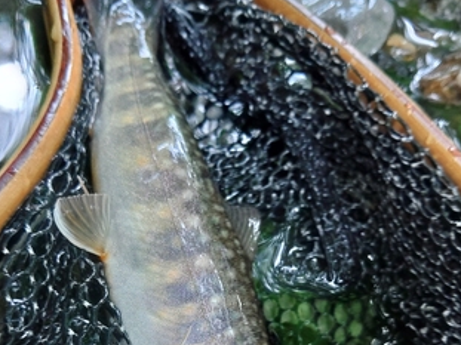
[request] What distance is the wet rock at <357, 17> from the camera at? Give it in centimetres. Format: JSON
[reply] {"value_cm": 44.8}
